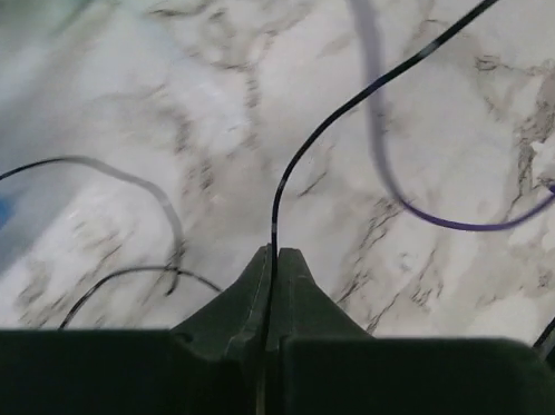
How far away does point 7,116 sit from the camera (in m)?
0.175

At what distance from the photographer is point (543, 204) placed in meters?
0.221

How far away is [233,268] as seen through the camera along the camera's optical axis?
193 mm

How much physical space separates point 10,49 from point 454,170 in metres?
0.200

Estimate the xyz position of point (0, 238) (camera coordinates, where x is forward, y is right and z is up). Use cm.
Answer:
(17.7, -10.9, -1.2)

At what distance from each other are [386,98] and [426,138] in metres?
0.028

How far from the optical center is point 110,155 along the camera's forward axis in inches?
7.17

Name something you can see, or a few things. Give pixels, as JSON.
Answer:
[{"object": "single black cable", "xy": [386, 78]}, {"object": "purple cable", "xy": [476, 227]}]

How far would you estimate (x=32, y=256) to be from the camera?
17.8cm

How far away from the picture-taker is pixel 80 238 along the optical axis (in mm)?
181

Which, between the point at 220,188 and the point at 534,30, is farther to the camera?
the point at 534,30

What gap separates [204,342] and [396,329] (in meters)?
0.158

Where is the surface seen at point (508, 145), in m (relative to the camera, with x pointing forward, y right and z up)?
(0.216, 0.118, 0.032)

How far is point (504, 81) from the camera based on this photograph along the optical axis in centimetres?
21.4

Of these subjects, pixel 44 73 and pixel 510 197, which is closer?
pixel 44 73

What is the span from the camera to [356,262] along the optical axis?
0.668 feet

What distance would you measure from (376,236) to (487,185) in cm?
6.5
